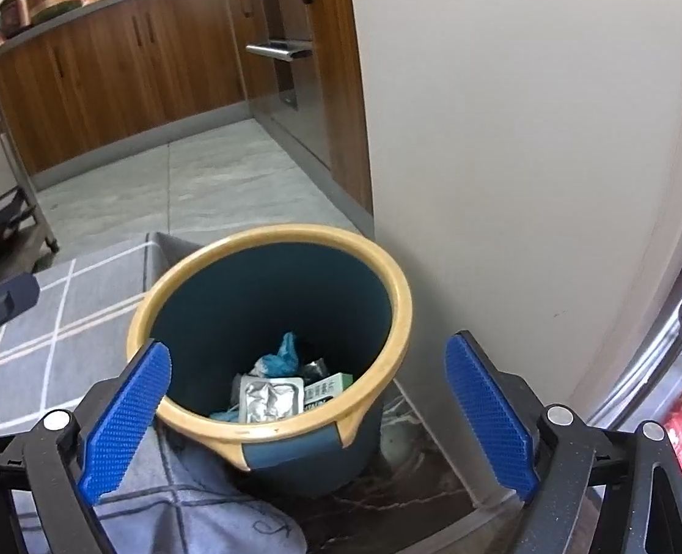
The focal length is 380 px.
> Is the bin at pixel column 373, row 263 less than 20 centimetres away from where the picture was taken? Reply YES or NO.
NO.
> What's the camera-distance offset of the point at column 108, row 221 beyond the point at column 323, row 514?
~65.0 centimetres.
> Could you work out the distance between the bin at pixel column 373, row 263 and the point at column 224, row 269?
~16.9 centimetres.
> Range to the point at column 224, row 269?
~40.7 centimetres.
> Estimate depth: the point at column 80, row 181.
~138.0 centimetres.
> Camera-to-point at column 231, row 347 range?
~44.0 centimetres.
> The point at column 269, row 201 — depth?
~101.2 centimetres.
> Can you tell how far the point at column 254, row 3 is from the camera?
~92.8 centimetres.
